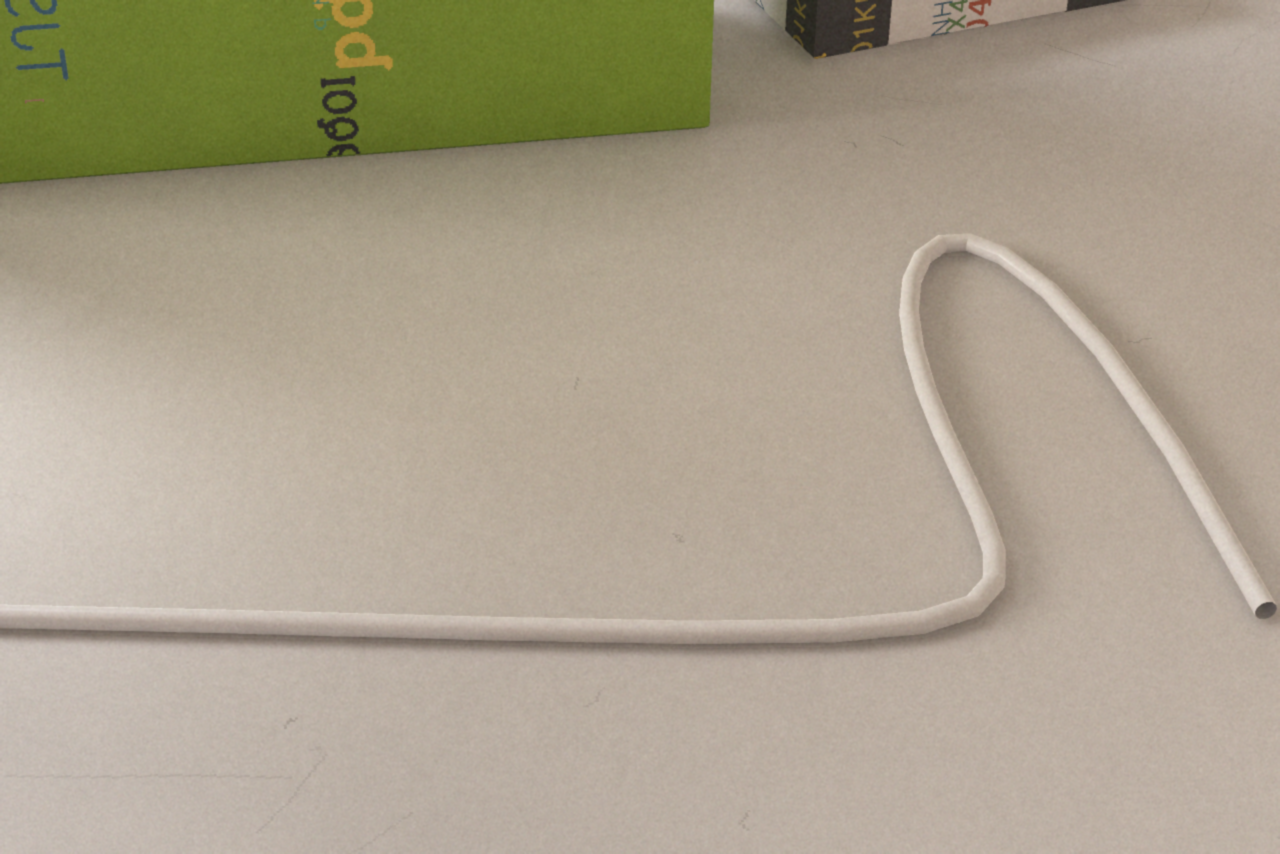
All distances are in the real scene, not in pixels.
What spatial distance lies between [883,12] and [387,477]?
170 mm

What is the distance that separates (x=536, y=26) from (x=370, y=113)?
0.115 feet

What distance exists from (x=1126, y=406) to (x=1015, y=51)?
0.125 m

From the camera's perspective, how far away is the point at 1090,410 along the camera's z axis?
361 mm

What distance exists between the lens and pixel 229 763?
0.294 m

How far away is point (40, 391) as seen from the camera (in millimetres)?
361

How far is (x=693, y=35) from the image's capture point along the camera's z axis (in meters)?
0.421

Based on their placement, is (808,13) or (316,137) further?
(808,13)

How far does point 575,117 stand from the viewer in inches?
16.79

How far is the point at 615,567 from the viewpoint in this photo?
0.328 metres

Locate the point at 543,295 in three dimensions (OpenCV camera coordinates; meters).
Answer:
(-0.017, -0.023, 0.386)

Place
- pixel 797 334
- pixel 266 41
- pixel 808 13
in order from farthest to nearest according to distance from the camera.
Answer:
pixel 808 13 → pixel 266 41 → pixel 797 334

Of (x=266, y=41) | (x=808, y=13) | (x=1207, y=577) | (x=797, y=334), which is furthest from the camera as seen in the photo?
(x=808, y=13)

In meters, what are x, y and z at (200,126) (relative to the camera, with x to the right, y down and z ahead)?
(-0.081, -0.055, 0.413)

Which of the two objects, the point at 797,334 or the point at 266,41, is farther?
the point at 266,41

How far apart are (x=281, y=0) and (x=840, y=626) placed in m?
0.164

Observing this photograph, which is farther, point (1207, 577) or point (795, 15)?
point (795, 15)

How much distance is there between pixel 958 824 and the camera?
28.7 cm

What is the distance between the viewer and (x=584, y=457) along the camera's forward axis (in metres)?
0.349

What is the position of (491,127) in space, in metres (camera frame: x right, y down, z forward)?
(-0.028, -0.057, 0.424)

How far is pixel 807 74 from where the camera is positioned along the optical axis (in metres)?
0.452

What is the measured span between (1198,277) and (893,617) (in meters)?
0.113

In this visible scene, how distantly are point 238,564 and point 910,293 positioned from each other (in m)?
0.125
